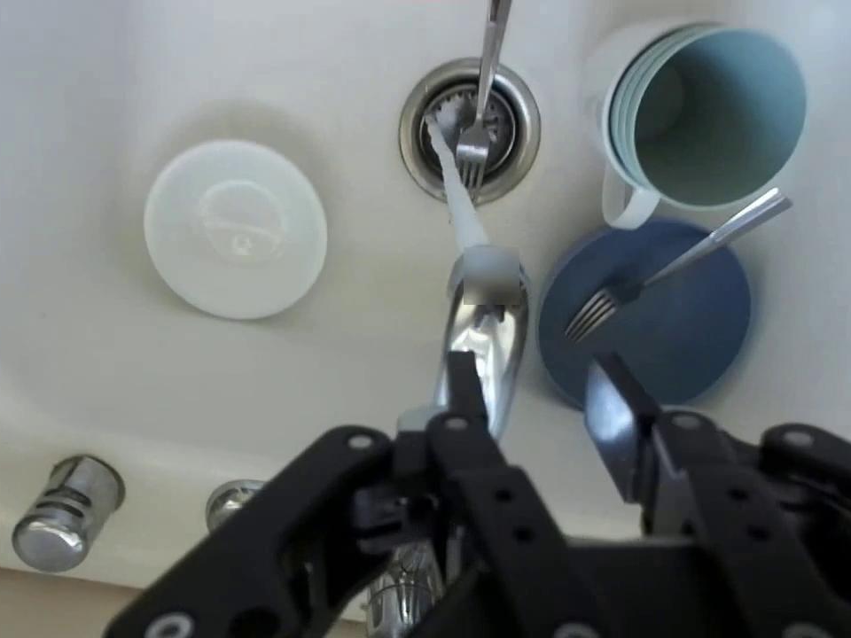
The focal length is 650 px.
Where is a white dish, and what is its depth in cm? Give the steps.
Location: (232, 209)
Edge pixels: (144, 229), (325, 229)
Size in pixels = 325 - 144 = 181 px
Physical size ≈ 13.5 cm
Distance = focal length * physical size / size in pixels = 650 * 13.5 / 181 = 48.5 cm
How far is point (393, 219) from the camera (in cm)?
54.1
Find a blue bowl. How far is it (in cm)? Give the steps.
Location: (674, 333)
Edge pixels: (539, 315), (751, 310)
Size in pixels = sqrt((751 - 539)^2 + (315 - 310)^2) = 212 px
Physical size ≈ 16.2 cm
Distance = focal length * physical size / size in pixels = 650 * 16.2 / 212 = 49.7 cm
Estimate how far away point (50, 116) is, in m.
0.420
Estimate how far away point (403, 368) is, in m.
0.561
